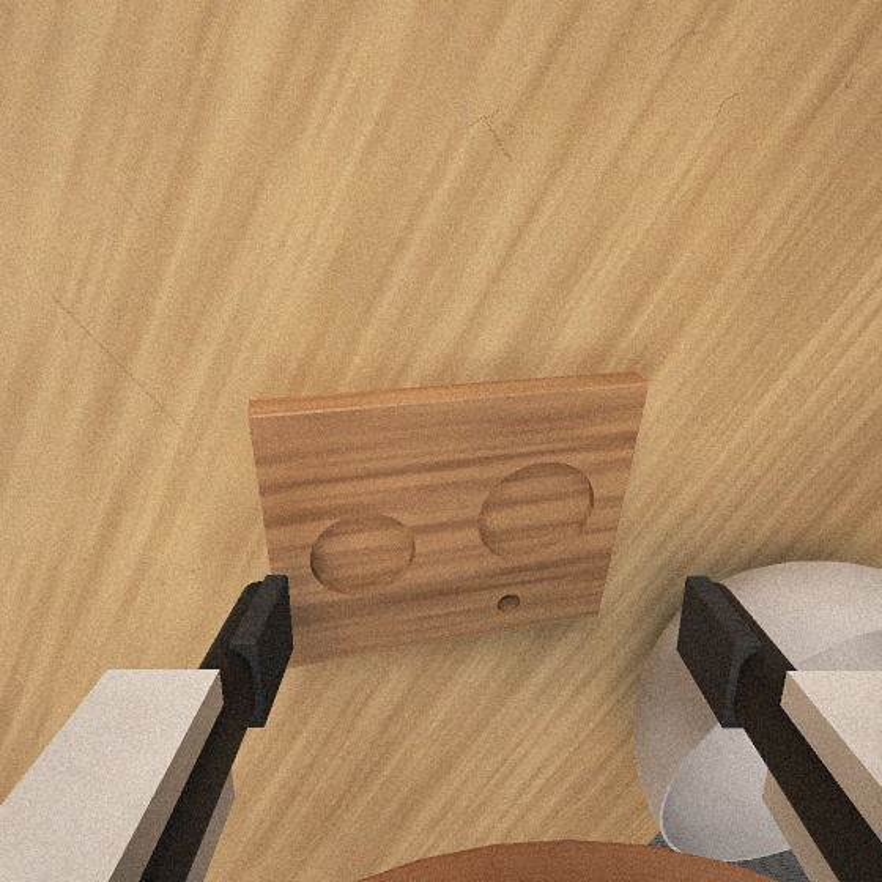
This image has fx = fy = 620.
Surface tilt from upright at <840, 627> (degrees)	2°
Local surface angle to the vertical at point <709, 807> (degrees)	16°
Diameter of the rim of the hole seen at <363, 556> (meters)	0.030 m
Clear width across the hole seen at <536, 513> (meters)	0.037 m
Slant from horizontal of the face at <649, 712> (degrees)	72°
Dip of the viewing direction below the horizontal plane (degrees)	56°
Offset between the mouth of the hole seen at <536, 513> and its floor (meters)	0.003 m
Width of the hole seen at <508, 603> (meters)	0.008 m
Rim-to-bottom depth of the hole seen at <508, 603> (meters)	0.006 m
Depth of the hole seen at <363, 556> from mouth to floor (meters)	0.004 m
